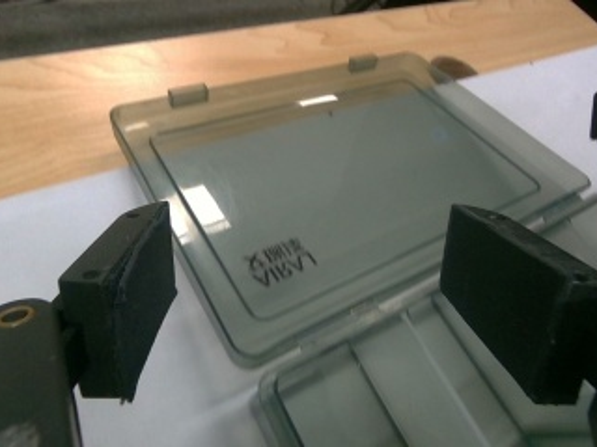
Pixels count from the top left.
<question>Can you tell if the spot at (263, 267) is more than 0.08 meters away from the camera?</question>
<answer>yes</answer>
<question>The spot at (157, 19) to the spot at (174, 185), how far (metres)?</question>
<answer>1.31 meters</answer>
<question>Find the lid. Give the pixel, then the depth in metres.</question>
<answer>(338, 187), 0.20 meters</answer>
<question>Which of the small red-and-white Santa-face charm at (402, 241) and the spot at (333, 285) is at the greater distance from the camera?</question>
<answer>not in this picture</answer>
